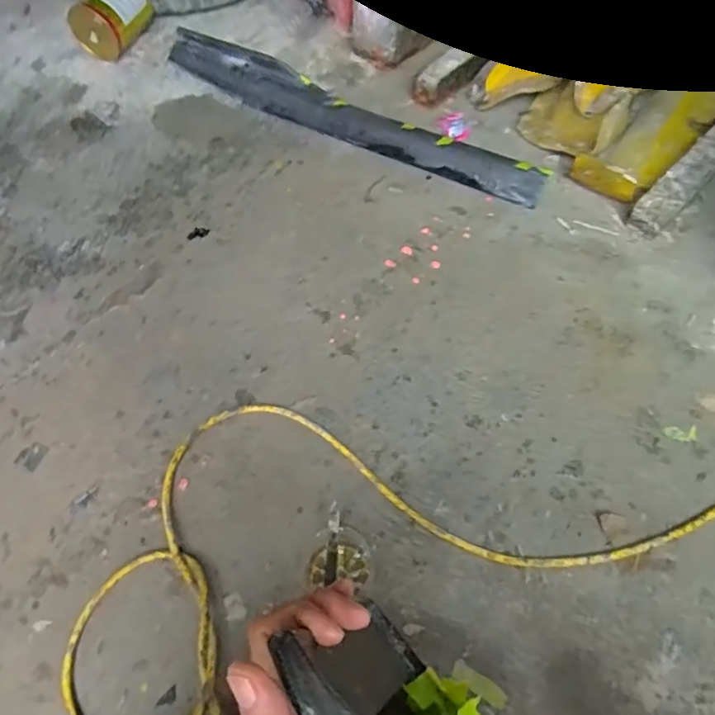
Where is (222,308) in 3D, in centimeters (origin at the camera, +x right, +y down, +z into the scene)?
(-20.6, -7.5, 82.7)

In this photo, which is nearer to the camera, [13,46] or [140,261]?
[140,261]

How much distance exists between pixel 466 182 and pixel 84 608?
2.717 feet

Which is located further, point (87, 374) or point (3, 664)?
point (87, 374)

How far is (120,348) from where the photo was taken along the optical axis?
0.807 metres

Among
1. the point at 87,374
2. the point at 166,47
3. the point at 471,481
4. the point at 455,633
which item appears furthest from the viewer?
the point at 166,47

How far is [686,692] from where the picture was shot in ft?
1.843

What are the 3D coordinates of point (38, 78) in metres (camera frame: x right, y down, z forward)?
(-0.677, -0.593, 1.152)

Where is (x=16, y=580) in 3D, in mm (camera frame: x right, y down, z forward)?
(-412, 270, 657)

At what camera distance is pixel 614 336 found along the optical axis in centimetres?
76.9

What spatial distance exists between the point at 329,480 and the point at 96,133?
0.834 metres

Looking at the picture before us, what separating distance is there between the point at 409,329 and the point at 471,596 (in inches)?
14.25

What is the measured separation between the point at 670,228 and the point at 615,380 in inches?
11.86

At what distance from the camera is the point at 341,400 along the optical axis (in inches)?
29.28

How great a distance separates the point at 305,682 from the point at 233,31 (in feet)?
4.290

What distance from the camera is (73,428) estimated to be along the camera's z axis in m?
0.753

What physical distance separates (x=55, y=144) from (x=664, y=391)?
1126 millimetres

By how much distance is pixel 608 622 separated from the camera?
0.595m

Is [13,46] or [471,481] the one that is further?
[13,46]

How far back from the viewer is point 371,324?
2.626ft

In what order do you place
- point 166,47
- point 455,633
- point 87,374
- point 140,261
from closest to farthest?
point 455,633 → point 87,374 → point 140,261 → point 166,47

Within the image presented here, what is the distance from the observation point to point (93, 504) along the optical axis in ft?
2.280

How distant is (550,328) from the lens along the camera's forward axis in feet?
2.553
